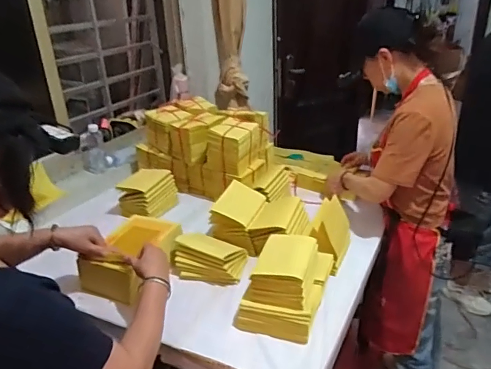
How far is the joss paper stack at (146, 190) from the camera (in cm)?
139.9
